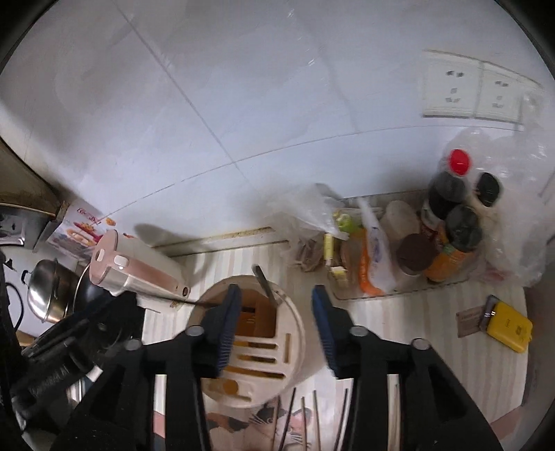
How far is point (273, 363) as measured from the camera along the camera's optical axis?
177 millimetres

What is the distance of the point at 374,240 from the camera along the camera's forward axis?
0.759 feet

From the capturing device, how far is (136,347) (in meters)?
0.063

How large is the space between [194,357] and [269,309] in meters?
0.157

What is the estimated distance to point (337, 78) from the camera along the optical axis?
0.171m

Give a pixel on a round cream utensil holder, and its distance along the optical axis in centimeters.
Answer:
(298, 333), 18.2 centimeters

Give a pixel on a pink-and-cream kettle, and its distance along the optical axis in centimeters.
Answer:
[135,271], 32.8 centimeters

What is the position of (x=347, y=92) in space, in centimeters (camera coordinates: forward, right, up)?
(18.5, 7.7, 15.6)

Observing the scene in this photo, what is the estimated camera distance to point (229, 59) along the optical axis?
6.16 inches

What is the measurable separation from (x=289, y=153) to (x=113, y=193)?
349 millimetres

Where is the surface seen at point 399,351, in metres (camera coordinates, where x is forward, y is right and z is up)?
(0.063, 0.047, -0.045)

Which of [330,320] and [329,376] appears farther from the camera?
[329,376]

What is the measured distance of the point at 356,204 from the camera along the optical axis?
1.130ft

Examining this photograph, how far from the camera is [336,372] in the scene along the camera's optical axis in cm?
6.4

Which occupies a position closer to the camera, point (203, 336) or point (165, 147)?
point (203, 336)

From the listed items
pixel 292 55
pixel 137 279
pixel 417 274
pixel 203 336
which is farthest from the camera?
pixel 137 279

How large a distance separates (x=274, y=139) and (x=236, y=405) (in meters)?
0.304

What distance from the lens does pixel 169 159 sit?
0.272 m

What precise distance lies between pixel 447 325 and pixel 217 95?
48.9 centimetres
